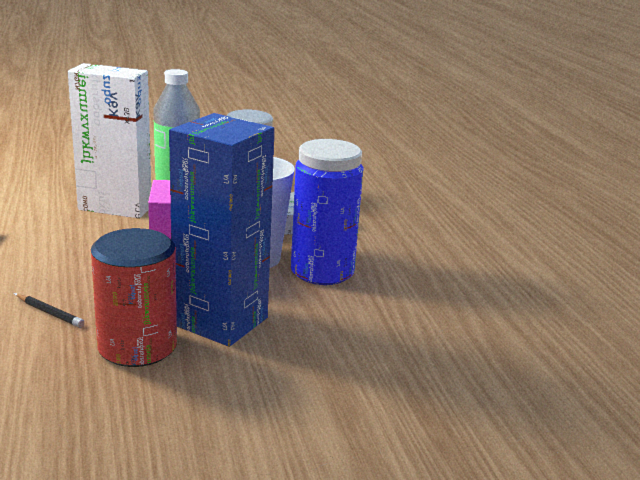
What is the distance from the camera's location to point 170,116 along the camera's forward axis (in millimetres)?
1073

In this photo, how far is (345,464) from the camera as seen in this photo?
0.65 meters

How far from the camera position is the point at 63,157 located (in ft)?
4.03

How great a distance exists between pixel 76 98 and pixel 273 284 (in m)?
0.34

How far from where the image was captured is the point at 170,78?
1.07m

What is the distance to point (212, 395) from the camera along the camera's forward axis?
71.7cm

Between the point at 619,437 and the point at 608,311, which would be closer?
the point at 619,437

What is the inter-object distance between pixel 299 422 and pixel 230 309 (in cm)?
13.7

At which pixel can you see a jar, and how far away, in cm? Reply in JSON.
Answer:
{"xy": [326, 211], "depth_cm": 86.8}

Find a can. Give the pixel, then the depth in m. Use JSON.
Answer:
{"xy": [134, 296], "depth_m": 0.713}

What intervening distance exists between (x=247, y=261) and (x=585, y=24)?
2129 mm

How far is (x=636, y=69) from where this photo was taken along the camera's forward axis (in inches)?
79.53

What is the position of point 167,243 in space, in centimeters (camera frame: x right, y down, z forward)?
(-13.7, 0.3, 73.6)

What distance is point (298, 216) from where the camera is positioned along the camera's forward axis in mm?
888

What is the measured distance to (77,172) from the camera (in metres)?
1.03

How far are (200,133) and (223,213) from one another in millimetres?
74

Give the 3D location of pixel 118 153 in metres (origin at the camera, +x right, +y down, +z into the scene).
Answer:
(-0.250, -0.107, 1.012)

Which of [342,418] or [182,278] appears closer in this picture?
[342,418]

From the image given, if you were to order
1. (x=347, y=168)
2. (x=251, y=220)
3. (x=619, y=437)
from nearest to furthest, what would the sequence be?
(x=619, y=437) → (x=251, y=220) → (x=347, y=168)
